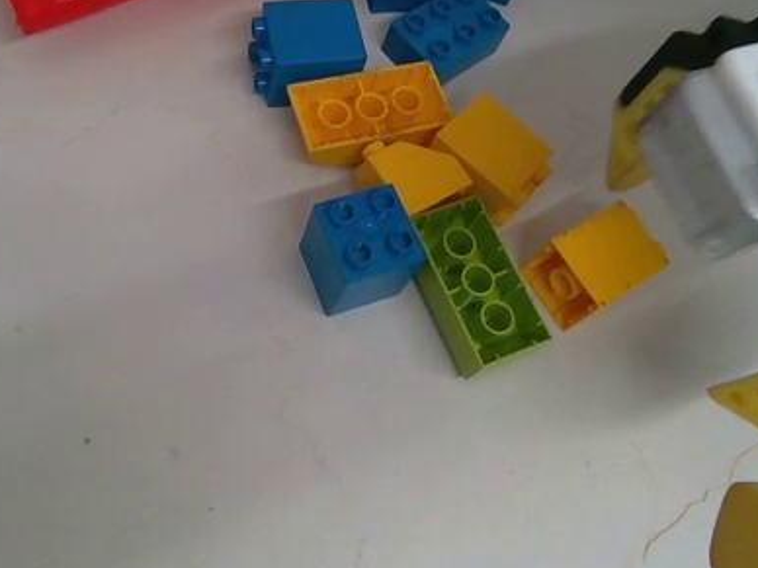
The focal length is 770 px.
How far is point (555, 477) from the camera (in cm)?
28.5
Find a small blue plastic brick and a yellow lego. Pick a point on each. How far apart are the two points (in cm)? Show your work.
Small blue plastic brick: at (360, 243), depth ≈ 26.4 cm
Yellow lego: at (346, 114), depth ≈ 30.8 cm
Gap across the image ≈ 5.2 cm
Depth gap = 30.8 − 26.4 = 4.4 cm
Distance = √(gap across the image² + depth gap²) = √(5.2² + 4.4²) = 6.8 cm
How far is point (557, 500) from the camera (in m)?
0.281
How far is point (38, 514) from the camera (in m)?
0.252
